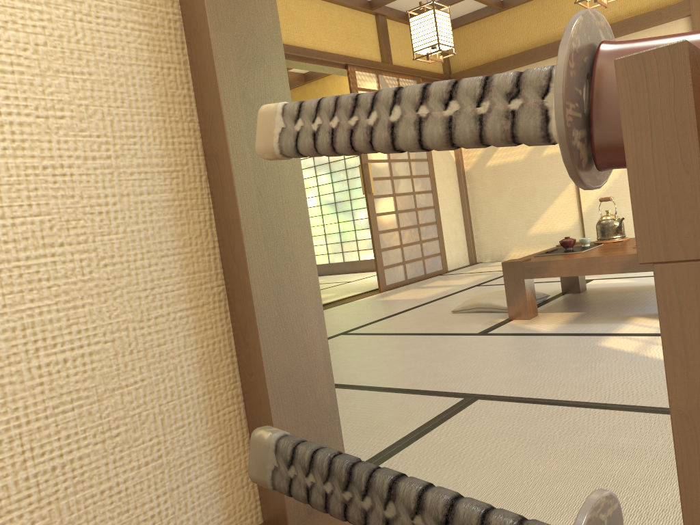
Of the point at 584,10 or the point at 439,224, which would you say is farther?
the point at 439,224

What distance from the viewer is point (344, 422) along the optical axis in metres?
2.18

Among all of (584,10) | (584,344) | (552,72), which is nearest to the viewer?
(584,10)

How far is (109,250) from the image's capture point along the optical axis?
3.33ft

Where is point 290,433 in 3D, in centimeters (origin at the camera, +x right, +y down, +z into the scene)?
(-12, 34, 120)

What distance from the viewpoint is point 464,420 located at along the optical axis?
2.02 m

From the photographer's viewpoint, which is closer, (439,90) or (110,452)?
(439,90)

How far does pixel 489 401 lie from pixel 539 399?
0.17 meters

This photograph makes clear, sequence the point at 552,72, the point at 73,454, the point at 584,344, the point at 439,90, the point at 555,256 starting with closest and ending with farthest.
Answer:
the point at 552,72
the point at 439,90
the point at 73,454
the point at 584,344
the point at 555,256

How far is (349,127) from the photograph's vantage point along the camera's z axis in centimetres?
38

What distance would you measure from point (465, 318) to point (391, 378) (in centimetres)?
134

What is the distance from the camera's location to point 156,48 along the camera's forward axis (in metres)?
1.11

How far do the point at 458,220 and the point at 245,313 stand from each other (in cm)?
659

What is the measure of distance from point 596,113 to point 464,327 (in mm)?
3391

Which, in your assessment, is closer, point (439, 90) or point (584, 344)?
point (439, 90)

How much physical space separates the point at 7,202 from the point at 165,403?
423 millimetres

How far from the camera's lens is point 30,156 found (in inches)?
36.6

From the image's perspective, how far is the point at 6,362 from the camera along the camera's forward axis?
34.8 inches

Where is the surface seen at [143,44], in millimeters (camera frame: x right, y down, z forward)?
(-374, -393, 1095)

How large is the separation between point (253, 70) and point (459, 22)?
22.3 feet

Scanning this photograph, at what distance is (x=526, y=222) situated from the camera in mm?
7237

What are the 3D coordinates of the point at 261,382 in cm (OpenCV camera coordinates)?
(-17, 23, 117)

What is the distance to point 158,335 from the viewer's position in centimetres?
108
